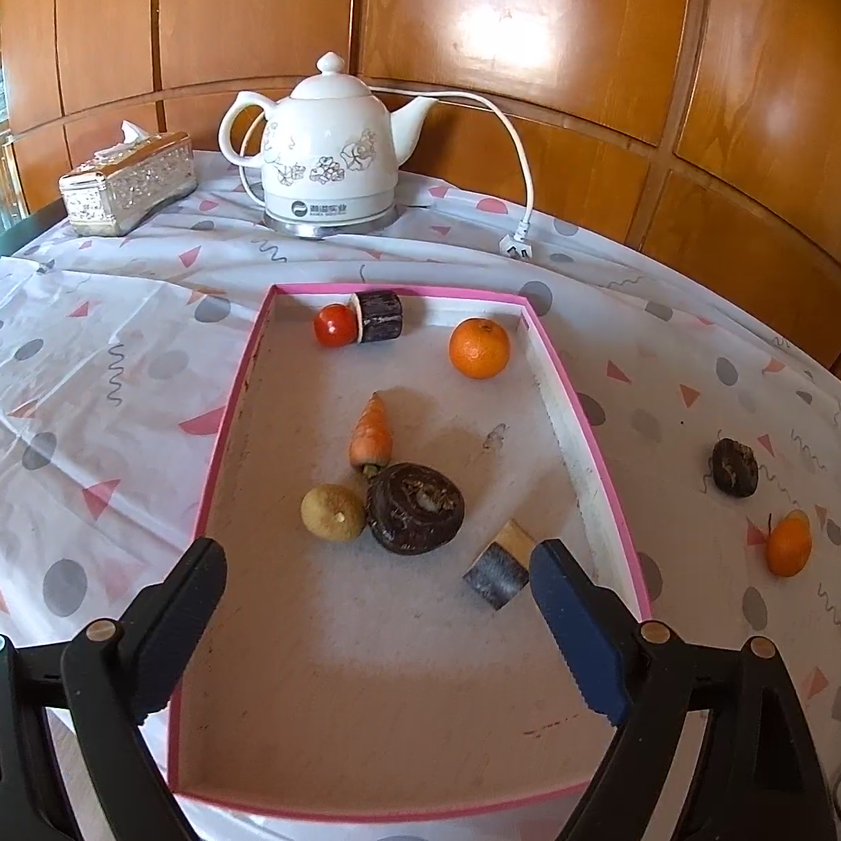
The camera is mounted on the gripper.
[request] If the white kettle seen at 331,155 and the dark round fruit seen at 412,511 were lined up directly in front of the lens without changing how far each is from it, which would stay fully visible, the dark round fruit seen at 412,511 or the white kettle seen at 331,155?
[reply] the dark round fruit
[request] Scanning the photo from top to bottom, do you reach the dark round fruit seen at 412,511 before the white kettle seen at 331,155?
[reply] no
